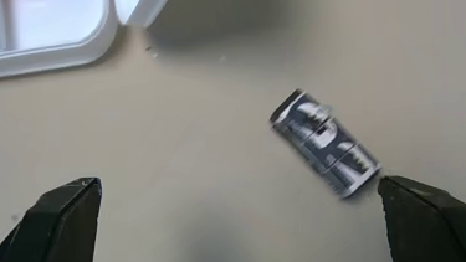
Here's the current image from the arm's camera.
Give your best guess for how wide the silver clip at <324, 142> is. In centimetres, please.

1.9 cm.

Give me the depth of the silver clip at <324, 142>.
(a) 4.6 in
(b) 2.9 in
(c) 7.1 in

c

